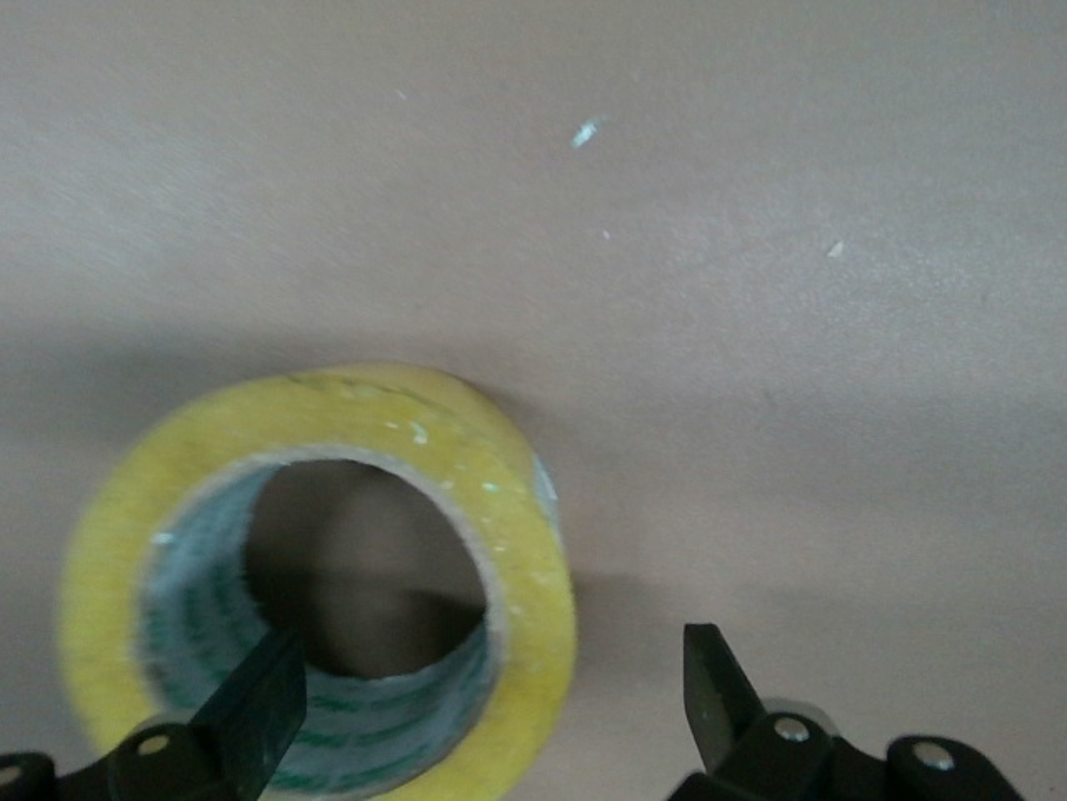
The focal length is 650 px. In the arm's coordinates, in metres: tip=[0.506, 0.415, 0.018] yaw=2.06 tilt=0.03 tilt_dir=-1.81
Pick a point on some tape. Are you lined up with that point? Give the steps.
Tape: at (317, 576)
Going straight down, the gripper lands at: (495, 638)
Gap right in the image ≈ -0.048 m
Gap up in the image ≈ 0.013 m
Image right, in the arm's axes = (cos(yaw), sin(yaw)) = (cos(2.06), sin(2.06)) = (-0.470, 0.883)
Image up, in the arm's axes = (-sin(yaw), cos(yaw)) = (-0.883, -0.470)
Move = gap right × image right + gap up × image up = -0.048 × (-0.470, 0.883) + 0.013 × (-0.883, -0.470) = (0.011, -0.048) m
Target = tip + move = (0.506, 0.415) + (0.011, -0.048) = (0.517, 0.367) m
Distance to move = √(0.011² + (-0.048)²) = 0.049 m
Lined up (within 0.02 m)? 0.049 ≥ 0.02, so no
